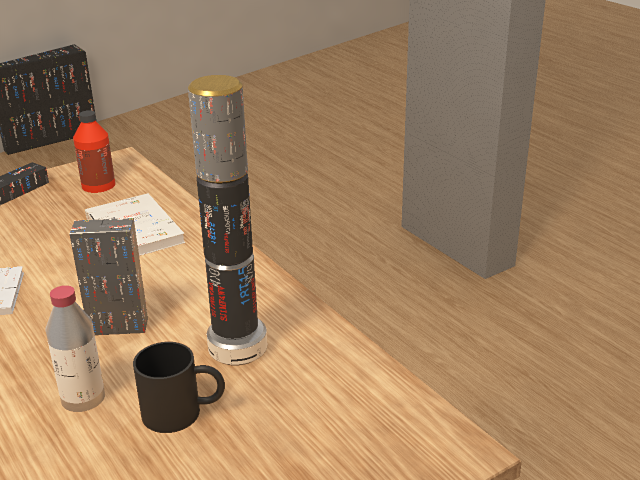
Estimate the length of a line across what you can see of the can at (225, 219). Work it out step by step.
Real size ~ 6.3 cm
Edges: (201, 221), (250, 218)
Apparent size = sqrt((250 - 201)**2 + (221 - 218)**2) = 49 px
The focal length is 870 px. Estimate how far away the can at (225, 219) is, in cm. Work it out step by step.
Depth = focal length * real size / apparent size = 870 * 6.3 / 49 = 111.9 cm
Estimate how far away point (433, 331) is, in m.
2.632
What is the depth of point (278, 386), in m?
1.176
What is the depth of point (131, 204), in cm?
160.1
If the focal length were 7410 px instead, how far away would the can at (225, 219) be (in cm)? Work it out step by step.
Depth = focal length * real size / apparent size = 7410 * 6.3 / 49 = 952.7 cm
